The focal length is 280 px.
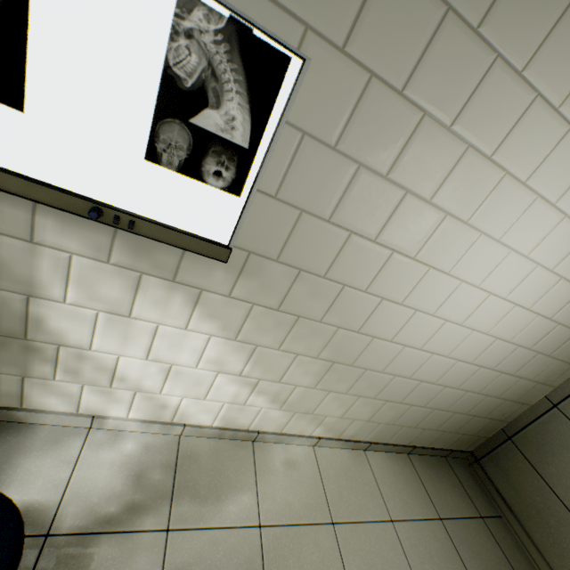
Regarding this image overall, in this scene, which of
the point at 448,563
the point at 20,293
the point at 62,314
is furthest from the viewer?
the point at 448,563

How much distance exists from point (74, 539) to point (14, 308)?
41.0 inches

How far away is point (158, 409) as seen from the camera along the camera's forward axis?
1668mm

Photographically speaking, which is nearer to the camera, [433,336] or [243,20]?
[243,20]

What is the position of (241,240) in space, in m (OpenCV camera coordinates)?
(-0.18, -0.19, 1.18)

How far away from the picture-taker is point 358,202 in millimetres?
1180

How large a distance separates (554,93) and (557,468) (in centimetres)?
273

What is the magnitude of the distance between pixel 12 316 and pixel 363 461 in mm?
2443

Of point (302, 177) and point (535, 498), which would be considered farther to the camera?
point (535, 498)

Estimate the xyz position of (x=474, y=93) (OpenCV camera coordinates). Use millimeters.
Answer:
(684, -690, 1029)

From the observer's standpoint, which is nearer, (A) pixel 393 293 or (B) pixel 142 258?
(B) pixel 142 258

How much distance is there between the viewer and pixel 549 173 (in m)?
1.26

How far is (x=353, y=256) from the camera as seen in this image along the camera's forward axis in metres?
1.32

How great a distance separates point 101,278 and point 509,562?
11.0 feet

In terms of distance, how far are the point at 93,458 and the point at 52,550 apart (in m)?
0.38

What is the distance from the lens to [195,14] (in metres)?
0.72

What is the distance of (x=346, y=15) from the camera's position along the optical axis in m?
0.85

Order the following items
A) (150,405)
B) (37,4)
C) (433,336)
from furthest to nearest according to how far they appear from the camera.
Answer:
(433,336)
(150,405)
(37,4)

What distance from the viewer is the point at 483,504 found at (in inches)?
97.6

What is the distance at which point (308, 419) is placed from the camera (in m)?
2.00

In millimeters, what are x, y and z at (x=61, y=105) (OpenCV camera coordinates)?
(-604, -484, 769)

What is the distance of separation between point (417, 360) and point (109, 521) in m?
1.87

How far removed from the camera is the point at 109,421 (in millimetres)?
1620
